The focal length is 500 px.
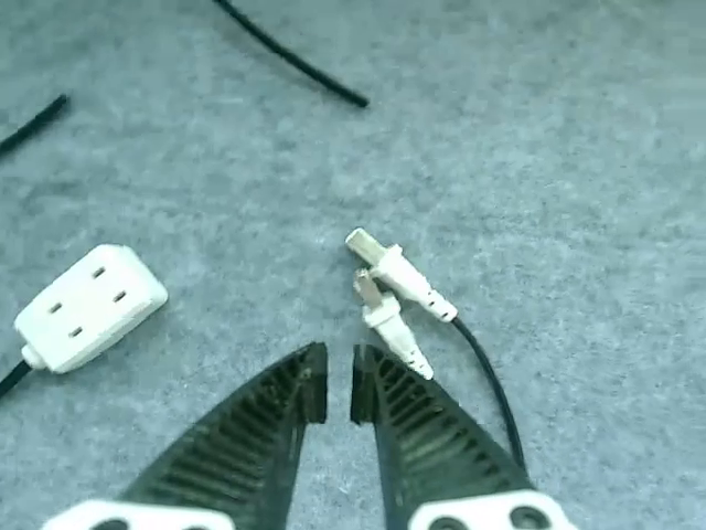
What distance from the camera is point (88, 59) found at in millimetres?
205

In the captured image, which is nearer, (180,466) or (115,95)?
(180,466)

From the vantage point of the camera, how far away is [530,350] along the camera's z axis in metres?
0.216

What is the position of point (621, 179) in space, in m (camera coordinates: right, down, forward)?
(0.115, -0.039, 0.225)

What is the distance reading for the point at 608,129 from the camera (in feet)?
0.741

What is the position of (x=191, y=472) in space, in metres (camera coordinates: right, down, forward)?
(-0.030, 0.035, 0.085)

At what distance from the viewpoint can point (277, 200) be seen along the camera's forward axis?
209 millimetres

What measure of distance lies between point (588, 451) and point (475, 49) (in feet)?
0.598

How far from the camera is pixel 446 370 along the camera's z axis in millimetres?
212

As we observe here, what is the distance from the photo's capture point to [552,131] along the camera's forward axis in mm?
223

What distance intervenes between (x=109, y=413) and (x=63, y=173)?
3.85 inches

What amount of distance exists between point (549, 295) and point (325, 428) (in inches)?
4.40

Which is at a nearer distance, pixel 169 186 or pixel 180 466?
pixel 180 466

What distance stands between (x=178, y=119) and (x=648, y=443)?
24.4cm

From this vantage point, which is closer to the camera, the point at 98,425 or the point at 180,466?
the point at 180,466

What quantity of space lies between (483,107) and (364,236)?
7.9 cm

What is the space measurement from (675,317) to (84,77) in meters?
0.273

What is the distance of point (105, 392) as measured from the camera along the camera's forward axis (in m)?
0.198

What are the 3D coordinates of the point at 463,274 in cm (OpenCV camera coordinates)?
(4.2, 0.3, 21.5)

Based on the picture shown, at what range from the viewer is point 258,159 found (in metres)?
0.209

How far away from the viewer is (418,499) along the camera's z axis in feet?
0.264
